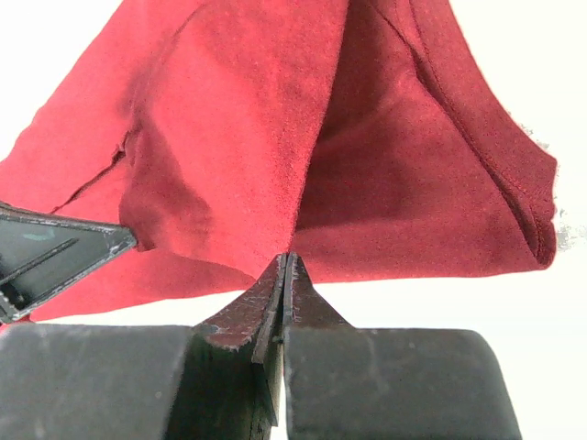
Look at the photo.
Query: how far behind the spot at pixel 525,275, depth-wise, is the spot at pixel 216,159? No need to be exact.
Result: Just about 3 cm.
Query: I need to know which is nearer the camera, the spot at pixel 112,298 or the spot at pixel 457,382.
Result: The spot at pixel 457,382 is closest.
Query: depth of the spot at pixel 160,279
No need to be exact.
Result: Depth: 34 cm.
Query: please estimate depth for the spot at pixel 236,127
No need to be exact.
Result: Close to 19 cm.
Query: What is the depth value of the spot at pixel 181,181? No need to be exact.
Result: It's 23 cm away.
